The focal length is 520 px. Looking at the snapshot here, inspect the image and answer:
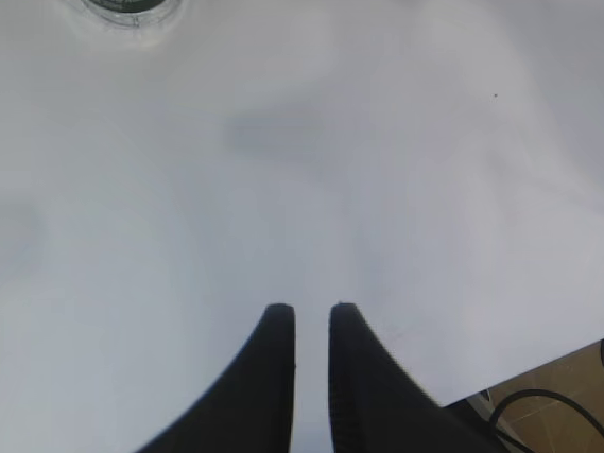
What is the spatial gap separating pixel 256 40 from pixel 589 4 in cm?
25.5

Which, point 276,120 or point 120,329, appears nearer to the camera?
point 120,329

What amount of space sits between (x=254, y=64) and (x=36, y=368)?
0.21 metres

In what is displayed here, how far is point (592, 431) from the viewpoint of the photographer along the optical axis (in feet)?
3.48

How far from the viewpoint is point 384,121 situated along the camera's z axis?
343 mm

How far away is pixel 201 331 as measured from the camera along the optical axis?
0.31 metres

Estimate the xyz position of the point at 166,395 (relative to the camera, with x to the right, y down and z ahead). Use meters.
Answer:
(-0.077, 0.095, 0.301)

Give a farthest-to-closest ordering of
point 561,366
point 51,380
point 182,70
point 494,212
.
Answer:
point 561,366 → point 494,212 → point 182,70 → point 51,380

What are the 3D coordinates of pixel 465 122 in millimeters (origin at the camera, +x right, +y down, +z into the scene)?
(112, -71, 356)

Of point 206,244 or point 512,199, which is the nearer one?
point 206,244

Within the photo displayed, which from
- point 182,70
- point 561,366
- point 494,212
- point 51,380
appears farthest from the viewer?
point 561,366

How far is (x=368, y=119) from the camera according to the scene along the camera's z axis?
341 mm

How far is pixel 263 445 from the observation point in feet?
0.23

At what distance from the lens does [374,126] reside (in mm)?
341

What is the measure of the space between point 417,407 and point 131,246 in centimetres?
25.2

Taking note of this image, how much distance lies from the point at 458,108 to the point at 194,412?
1.057ft

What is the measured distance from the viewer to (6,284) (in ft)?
0.94

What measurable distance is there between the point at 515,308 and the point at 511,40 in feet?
0.61

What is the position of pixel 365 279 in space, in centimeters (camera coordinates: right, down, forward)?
(4.0, 3.4, 33.2)

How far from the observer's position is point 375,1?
13.70 inches

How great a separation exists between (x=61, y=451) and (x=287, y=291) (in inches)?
5.83

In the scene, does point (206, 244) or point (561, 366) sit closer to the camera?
point (206, 244)

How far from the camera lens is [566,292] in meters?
0.36
